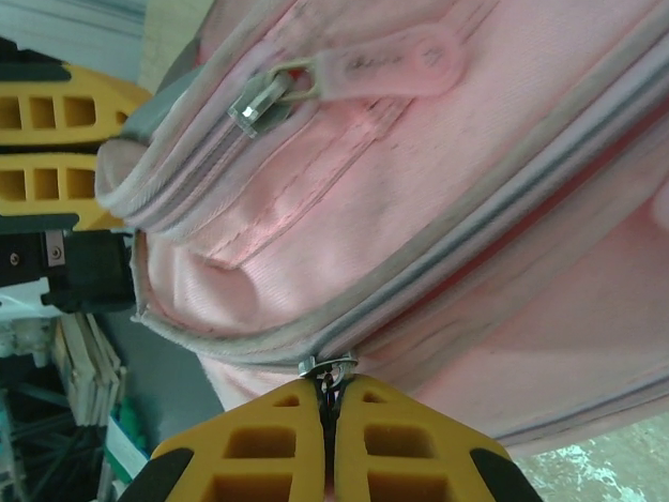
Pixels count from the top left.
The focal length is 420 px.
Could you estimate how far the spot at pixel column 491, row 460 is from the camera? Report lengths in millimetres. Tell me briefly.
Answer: Depth: 60 mm.
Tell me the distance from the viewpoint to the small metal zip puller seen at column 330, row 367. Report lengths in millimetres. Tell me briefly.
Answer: 95 mm from the camera.
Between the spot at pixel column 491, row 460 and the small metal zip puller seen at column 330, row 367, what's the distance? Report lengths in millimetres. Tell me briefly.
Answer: About 42 mm, straight-line.
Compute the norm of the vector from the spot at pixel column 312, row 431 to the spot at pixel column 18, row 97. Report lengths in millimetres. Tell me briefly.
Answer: About 139 mm.
